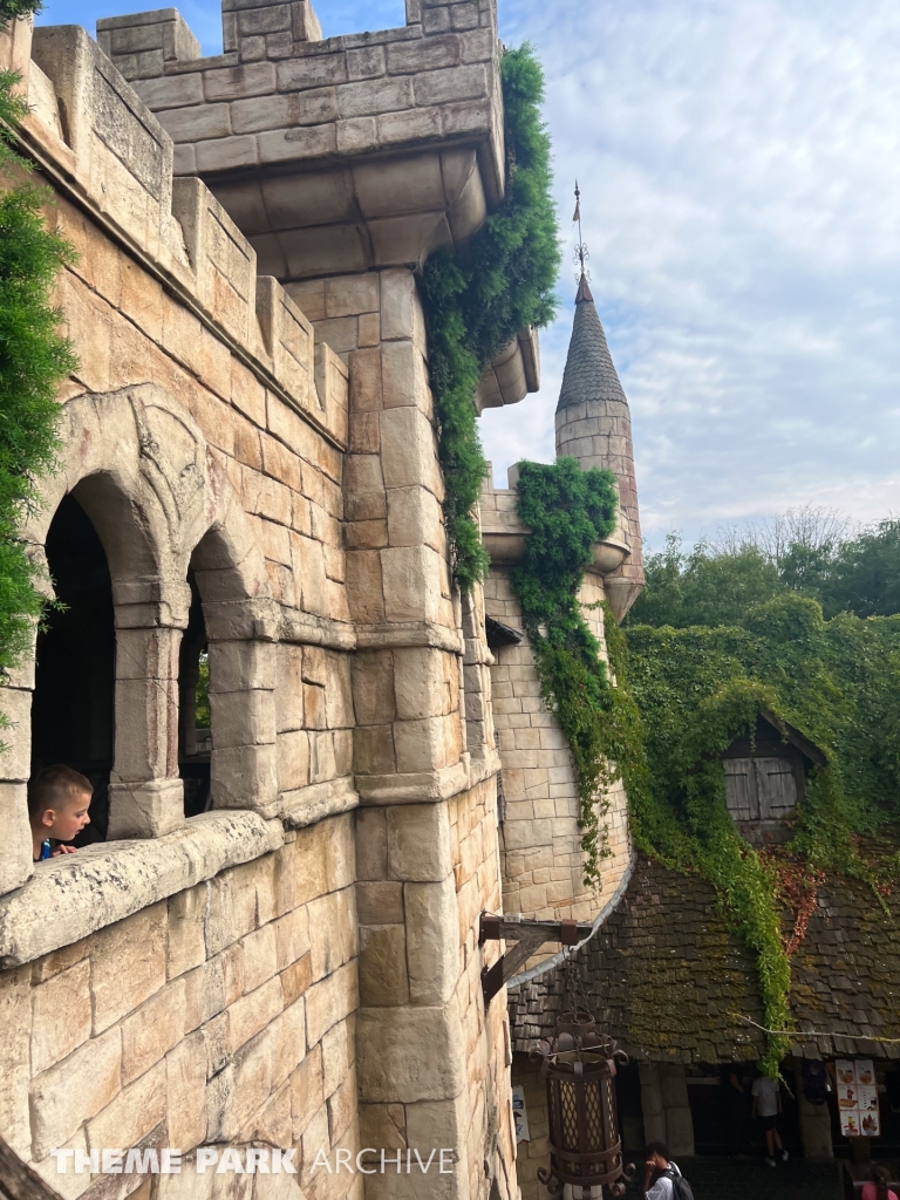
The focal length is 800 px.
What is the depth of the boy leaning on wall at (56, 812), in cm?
233.6
